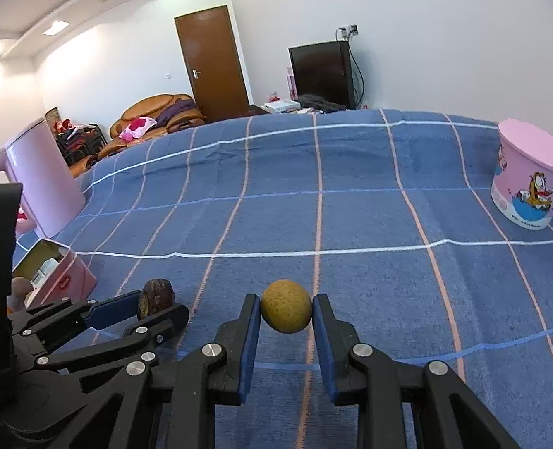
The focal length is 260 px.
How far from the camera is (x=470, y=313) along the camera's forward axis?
11.8 cm

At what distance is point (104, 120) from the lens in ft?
10.451

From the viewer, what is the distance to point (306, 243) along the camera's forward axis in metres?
0.208

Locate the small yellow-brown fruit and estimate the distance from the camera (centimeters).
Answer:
[286, 311], 10.9 centimeters

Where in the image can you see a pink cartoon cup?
(531, 182)

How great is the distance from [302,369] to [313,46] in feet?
5.967

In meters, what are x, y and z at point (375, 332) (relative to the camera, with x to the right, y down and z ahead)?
(0.058, 0.064, 0.133)

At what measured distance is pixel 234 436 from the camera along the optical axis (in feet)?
0.324

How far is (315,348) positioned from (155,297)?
108mm

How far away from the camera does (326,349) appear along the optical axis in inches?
3.06

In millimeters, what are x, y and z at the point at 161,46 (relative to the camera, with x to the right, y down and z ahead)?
(-1824, -2832, 2975)

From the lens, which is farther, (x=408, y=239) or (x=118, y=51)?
(x=118, y=51)

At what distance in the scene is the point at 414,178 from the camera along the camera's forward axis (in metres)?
0.252

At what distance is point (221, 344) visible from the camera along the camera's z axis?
80 mm

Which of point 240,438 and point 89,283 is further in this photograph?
point 89,283

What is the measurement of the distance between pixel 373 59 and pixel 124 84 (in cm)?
374.1

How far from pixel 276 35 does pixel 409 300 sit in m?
2.877

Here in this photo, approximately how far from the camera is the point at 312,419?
0.328ft

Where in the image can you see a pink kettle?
(43, 174)

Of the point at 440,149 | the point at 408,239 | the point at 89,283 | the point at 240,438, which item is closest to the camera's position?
the point at 240,438
